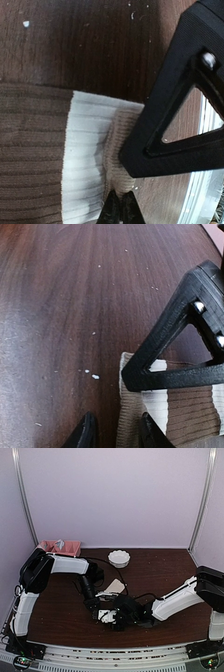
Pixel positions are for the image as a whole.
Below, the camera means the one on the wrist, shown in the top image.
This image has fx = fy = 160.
I need to know which of the spot at pixel (203,77) and the plain sock @ (122,135) is farther from the camera.
a) the plain sock @ (122,135) b) the spot at pixel (203,77)

a

Guess how far the patched sock @ (12,154) is from the lens.
a) 98 mm b) 58 mm

b

If I'm looking through this camera, how far away is the spot at pixel (23,186)?
a) 35 mm b) 61 mm c) 20 mm

b

So how far away from us is the spot at pixel (45,12) in this picture?
a) 60 mm b) 32 mm c) 18 mm

a

Can you tell how far the spot at pixel (126,11) is from the camera?
a) 390 mm b) 90 mm c) 187 mm

b

